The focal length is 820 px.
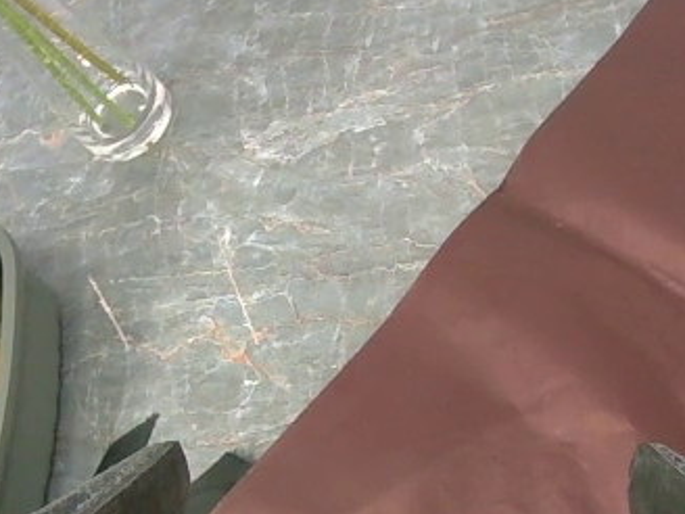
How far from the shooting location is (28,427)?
457mm

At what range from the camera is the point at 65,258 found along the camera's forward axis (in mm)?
561

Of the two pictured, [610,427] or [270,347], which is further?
[270,347]

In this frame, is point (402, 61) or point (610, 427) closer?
point (610, 427)

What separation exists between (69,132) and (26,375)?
221 millimetres

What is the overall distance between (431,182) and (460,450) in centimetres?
15.9

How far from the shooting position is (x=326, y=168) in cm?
50.4

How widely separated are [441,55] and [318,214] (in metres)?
0.124

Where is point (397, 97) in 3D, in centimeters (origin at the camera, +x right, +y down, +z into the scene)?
(3.5, -9.6, 50.8)

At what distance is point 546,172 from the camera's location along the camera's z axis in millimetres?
437

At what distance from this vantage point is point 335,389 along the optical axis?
0.420 m

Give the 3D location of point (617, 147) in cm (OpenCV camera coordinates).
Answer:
(14.5, -5.8, 42.7)

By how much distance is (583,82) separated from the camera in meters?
0.456

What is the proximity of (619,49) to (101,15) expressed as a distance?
40.7cm

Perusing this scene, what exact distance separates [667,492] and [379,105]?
0.413 meters

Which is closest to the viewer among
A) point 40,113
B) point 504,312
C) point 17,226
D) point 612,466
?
point 612,466

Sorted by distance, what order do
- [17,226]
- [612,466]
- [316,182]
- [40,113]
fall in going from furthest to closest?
1. [40,113]
2. [17,226]
3. [316,182]
4. [612,466]

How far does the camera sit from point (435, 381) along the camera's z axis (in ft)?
1.319

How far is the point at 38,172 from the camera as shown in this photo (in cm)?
61.4

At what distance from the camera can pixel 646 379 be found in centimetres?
36.1

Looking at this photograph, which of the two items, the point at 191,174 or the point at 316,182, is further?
the point at 191,174

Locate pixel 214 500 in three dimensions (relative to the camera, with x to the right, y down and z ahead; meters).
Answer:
(-0.067, 0.128, 0.424)

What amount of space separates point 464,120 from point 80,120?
0.868 feet
